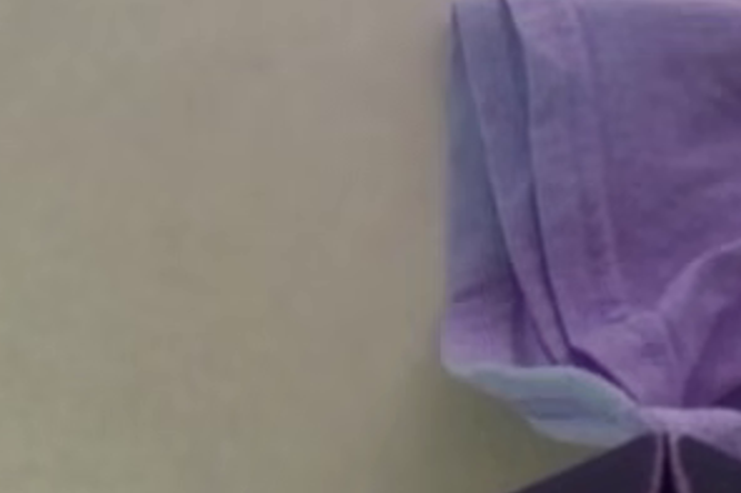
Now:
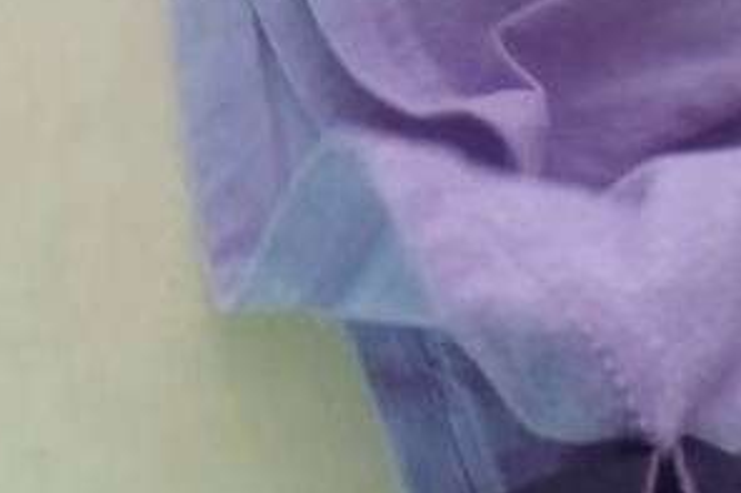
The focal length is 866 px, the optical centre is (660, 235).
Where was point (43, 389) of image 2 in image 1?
out of view
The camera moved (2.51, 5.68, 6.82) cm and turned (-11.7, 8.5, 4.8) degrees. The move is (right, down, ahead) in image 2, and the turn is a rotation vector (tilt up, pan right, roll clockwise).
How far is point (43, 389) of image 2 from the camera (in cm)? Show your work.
Same point in image 1: out of view, so can't triangulate
Depth ≈ 15.0 cm
